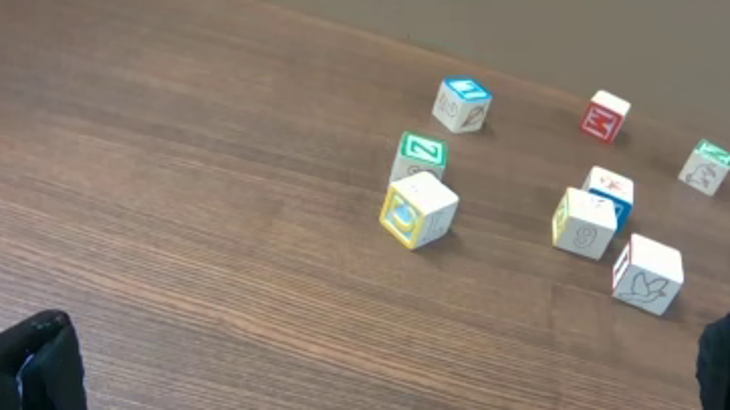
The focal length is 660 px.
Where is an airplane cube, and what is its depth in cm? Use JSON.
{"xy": [650, 263], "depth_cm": 37.5}
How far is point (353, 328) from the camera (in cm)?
31.8
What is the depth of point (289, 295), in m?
0.33
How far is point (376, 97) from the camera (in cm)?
52.3
